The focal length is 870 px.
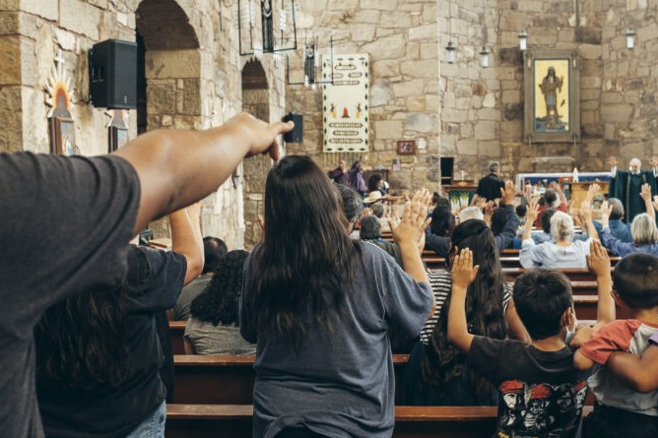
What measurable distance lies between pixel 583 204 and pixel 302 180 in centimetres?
337

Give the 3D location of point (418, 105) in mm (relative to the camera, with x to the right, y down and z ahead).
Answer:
(1446, -1835, 13996)

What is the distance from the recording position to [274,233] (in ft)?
6.54

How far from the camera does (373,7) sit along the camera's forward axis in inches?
554

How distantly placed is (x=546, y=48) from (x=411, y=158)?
4.65 meters

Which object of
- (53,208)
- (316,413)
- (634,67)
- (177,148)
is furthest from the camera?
(634,67)

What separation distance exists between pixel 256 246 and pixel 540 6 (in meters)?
15.8

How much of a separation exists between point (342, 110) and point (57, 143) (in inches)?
383

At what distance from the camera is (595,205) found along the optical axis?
40.2 feet

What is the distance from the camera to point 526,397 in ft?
6.93

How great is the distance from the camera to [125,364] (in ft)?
6.39

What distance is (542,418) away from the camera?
2.10 meters

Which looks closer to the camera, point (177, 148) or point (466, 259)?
point (177, 148)

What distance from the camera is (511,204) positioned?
17.5 ft

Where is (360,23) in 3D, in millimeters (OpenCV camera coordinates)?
(509, -3198, 14122)

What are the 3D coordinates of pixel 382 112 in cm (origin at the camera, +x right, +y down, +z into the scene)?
(88, -174, 1413)

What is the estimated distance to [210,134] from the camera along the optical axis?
922 mm

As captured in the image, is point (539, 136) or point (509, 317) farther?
point (539, 136)

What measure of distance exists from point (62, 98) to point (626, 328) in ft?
11.8

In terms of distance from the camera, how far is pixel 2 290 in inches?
28.3

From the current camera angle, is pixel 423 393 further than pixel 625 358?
Yes

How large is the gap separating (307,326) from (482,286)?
878 millimetres

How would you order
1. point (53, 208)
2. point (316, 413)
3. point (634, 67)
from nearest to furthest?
point (53, 208)
point (316, 413)
point (634, 67)
